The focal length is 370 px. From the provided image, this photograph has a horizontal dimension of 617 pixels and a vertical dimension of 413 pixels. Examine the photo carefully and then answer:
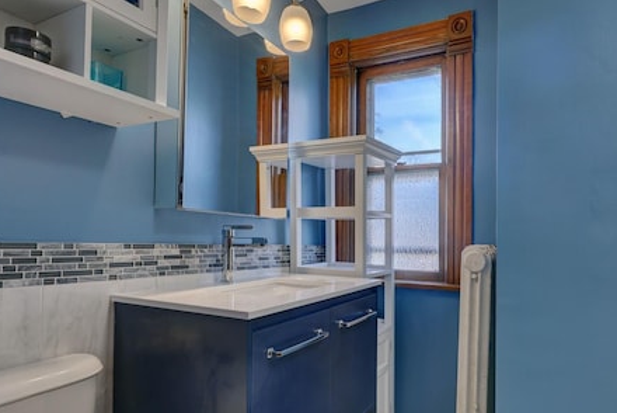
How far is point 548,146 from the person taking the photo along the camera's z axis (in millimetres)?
1266

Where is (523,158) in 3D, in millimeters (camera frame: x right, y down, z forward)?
(816, -182, 1310)

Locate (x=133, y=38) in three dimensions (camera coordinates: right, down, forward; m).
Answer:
(-0.49, -0.47, 1.15)

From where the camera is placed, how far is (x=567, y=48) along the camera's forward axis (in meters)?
1.26

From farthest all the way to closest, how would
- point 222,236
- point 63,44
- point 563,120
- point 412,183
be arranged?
point 412,183 → point 222,236 → point 563,120 → point 63,44

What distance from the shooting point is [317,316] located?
115cm

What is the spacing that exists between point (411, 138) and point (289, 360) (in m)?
1.55

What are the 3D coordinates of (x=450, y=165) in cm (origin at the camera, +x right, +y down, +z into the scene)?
(79, -22, 195)

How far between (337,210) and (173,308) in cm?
95

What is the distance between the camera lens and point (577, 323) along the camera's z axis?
117 cm

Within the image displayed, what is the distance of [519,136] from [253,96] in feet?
3.79

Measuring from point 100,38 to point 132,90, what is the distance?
15 centimetres

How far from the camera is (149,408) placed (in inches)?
41.8

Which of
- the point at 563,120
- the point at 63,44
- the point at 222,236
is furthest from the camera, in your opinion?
the point at 222,236

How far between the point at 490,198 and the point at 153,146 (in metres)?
1.55

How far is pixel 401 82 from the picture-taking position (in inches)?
87.2

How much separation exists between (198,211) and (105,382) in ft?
2.03

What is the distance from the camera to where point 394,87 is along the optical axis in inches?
87.9

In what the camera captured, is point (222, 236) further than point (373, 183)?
No

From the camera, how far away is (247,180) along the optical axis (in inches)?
67.5

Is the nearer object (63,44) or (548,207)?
(63,44)

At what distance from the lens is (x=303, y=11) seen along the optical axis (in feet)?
6.02
